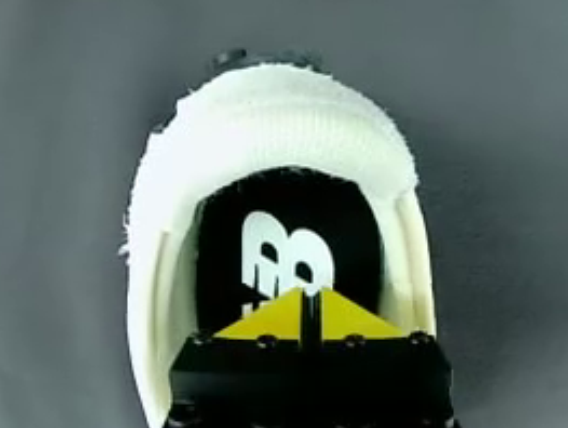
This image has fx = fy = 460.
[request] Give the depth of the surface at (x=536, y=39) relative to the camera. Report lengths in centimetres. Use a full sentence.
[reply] Relative to the camera, the surface at (x=536, y=39) sits at a depth of 18.3 centimeters.
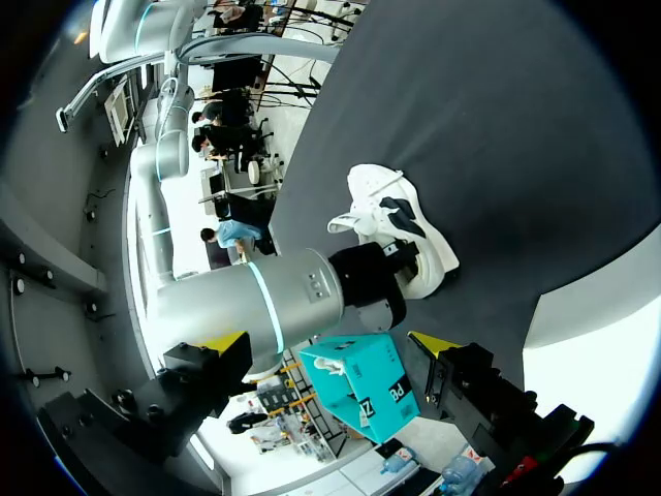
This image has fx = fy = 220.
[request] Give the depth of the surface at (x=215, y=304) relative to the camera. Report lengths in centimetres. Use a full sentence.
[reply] Relative to the camera, the surface at (x=215, y=304) sits at a depth of 15.7 centimeters.
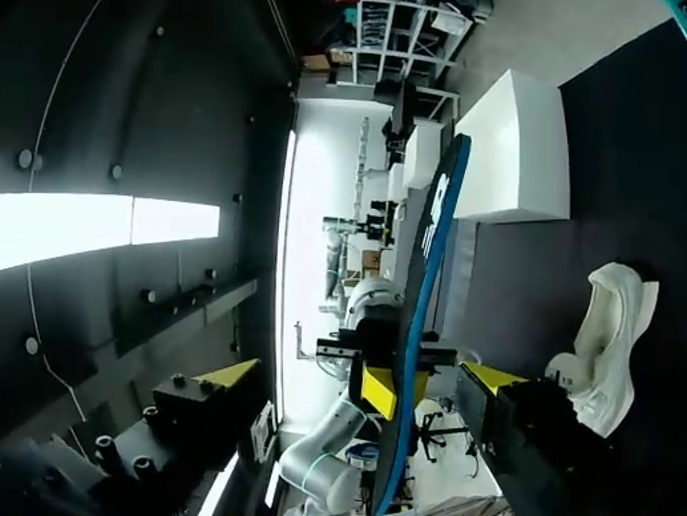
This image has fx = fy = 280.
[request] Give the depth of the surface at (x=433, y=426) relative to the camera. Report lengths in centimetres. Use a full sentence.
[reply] Relative to the camera, the surface at (x=433, y=426) sits at a depth of 286.2 centimeters.
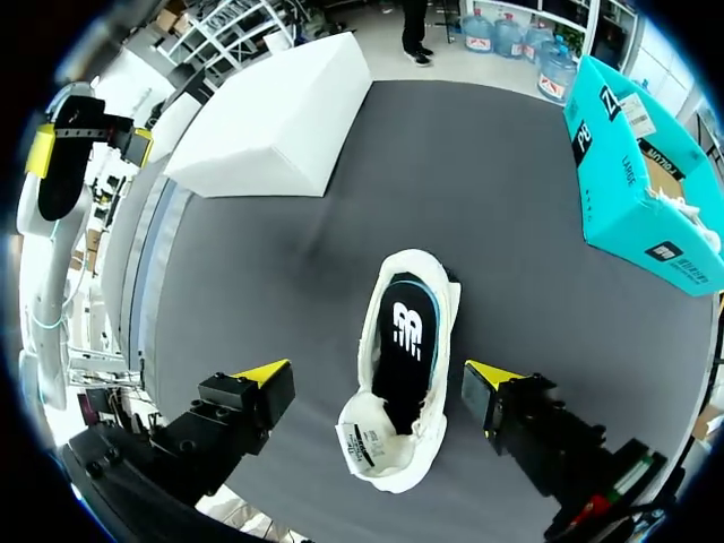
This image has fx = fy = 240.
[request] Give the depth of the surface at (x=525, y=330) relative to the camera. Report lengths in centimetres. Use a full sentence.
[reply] Relative to the camera, the surface at (x=525, y=330) sits at a depth of 24.5 centimeters.
